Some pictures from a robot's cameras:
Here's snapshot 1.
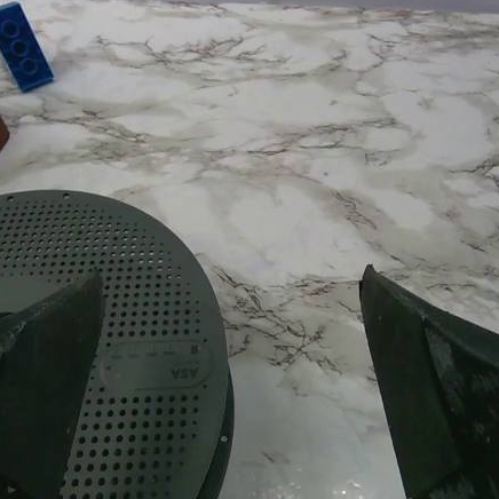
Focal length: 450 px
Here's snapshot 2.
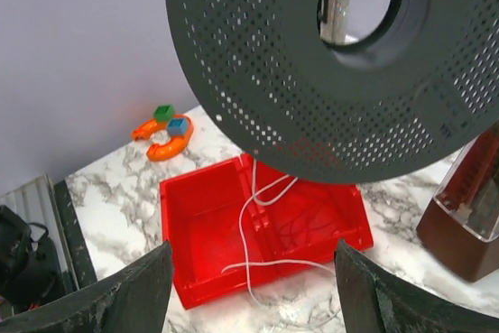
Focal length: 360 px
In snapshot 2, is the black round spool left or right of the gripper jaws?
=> Right.
